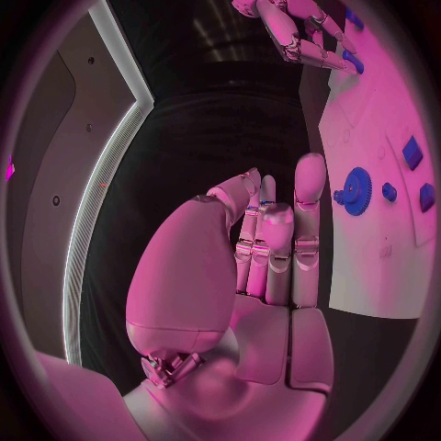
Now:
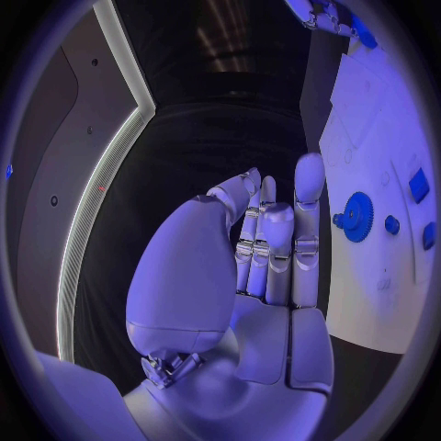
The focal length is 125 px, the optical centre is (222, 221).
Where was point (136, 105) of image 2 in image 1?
[134, 99]
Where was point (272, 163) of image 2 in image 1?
[272, 150]
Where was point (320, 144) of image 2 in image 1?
[319, 128]
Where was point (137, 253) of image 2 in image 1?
[141, 245]
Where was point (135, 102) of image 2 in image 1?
[133, 97]
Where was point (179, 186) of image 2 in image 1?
[181, 177]
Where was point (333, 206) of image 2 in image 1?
[332, 183]
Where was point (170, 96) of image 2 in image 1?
[168, 88]
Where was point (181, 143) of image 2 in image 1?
[181, 134]
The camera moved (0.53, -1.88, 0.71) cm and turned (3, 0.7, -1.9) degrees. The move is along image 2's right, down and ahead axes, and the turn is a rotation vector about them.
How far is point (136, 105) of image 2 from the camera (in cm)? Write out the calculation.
Same point in image 1: (134, 99)
Lens distortion: too large to triangulate
Depth: about 94.6 cm
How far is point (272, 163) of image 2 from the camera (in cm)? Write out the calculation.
Same point in image 1: (272, 150)
Lens distortion: too large to triangulate
Depth: about 67.2 cm
